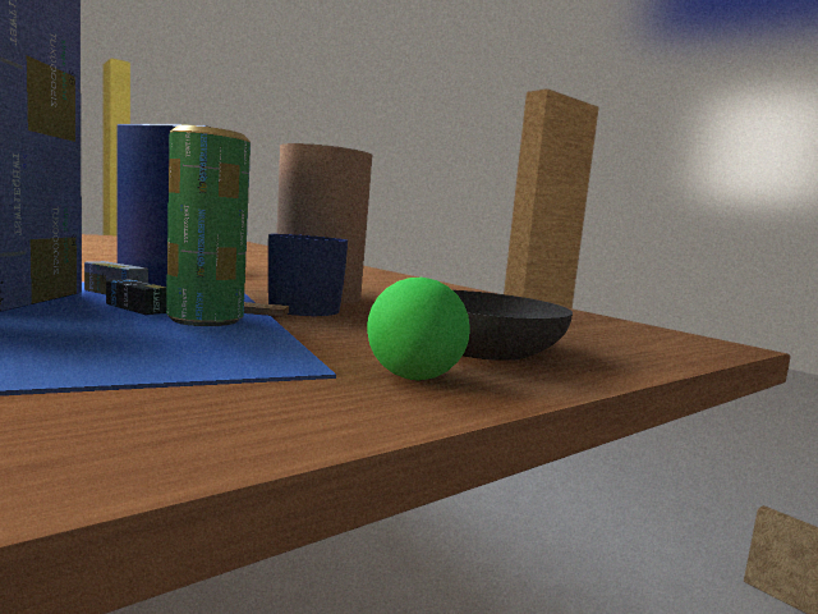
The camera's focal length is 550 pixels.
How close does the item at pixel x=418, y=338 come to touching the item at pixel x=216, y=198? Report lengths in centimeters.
12.7
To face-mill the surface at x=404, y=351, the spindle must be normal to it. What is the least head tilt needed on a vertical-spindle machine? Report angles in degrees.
75
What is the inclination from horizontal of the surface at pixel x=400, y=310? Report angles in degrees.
62
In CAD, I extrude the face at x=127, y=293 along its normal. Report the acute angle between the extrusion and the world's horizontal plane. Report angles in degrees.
1
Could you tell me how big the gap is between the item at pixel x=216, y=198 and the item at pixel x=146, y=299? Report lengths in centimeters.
1.0
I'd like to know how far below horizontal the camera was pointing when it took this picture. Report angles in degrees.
9
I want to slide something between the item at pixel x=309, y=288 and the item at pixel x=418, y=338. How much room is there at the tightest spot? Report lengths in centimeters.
15.1
